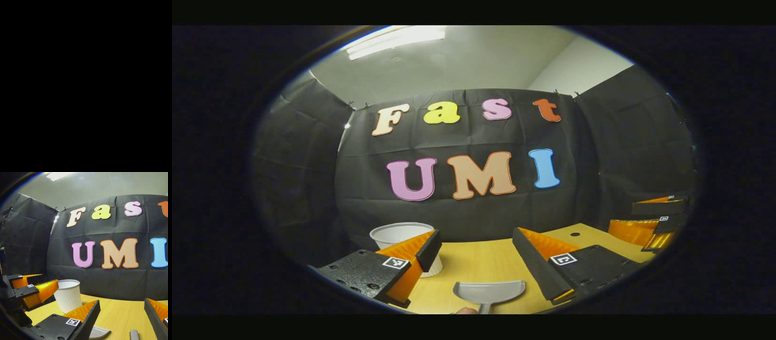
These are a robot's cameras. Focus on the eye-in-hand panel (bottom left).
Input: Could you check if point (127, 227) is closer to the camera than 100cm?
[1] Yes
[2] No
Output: [1] Yes
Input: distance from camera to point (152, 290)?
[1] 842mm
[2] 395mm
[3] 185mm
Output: [2] 395mm
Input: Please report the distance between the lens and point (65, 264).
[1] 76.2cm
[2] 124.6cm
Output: [1] 76.2cm
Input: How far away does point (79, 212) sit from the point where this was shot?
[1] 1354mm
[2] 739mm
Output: [2] 739mm
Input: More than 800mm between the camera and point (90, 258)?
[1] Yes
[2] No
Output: [2] No
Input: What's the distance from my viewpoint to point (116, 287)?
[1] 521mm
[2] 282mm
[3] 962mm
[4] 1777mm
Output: [1] 521mm
